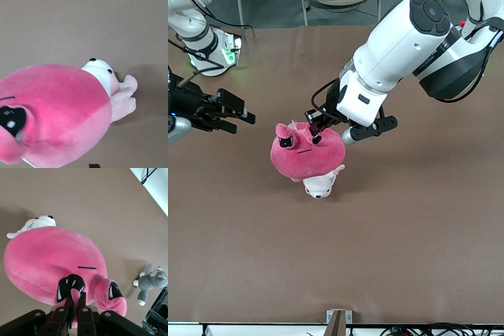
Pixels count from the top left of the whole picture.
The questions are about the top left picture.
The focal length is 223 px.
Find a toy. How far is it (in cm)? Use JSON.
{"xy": [55, 114], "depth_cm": 24.3}
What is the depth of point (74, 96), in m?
0.262
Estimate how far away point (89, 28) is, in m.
0.609
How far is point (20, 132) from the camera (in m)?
0.230
